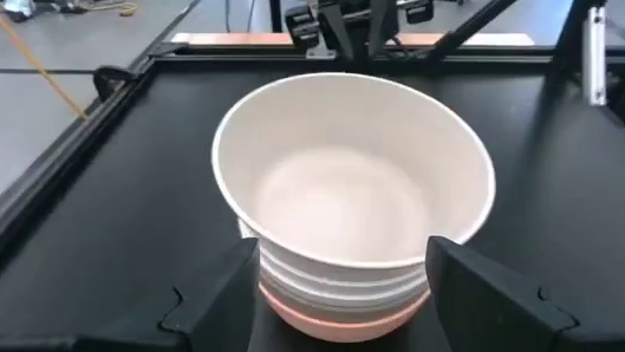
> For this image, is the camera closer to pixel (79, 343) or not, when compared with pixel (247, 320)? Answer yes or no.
Yes.
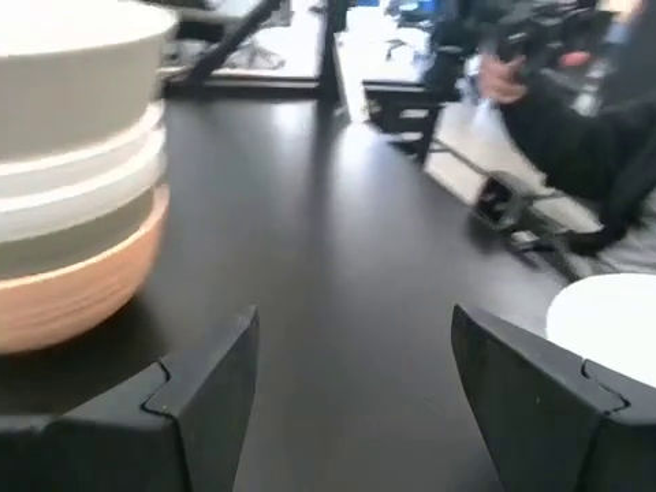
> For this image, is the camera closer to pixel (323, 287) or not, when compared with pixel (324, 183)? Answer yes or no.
Yes.
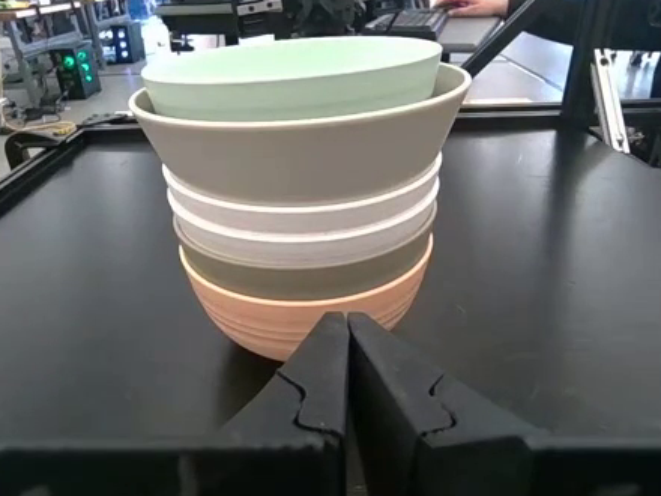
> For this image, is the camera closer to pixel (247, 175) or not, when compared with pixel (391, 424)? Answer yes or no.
No.
